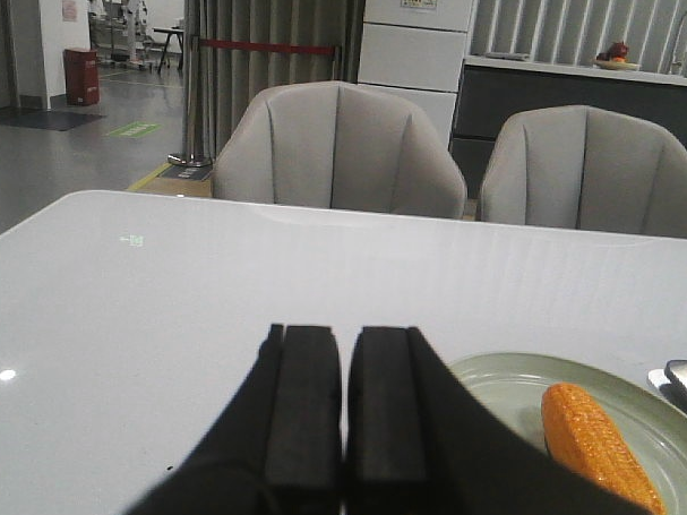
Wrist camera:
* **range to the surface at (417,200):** 1.12 m
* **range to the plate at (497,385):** 0.46 m
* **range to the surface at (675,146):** 1.14 m
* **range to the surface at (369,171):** 1.16 m
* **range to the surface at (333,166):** 1.18 m
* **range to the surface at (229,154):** 1.07 m
